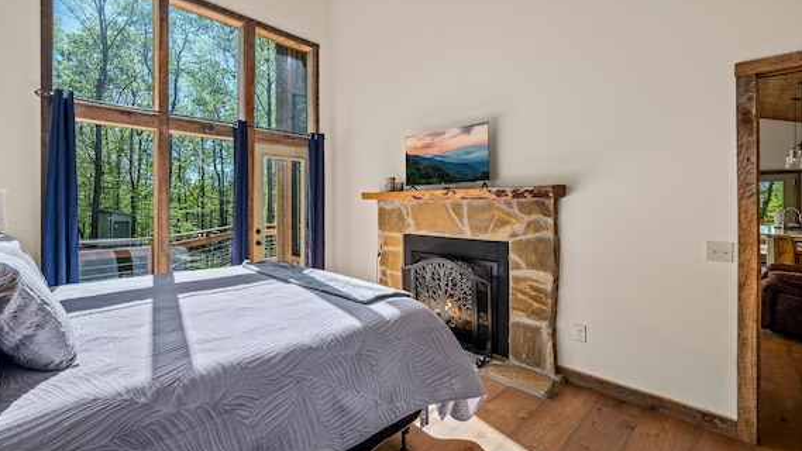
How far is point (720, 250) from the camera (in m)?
2.348
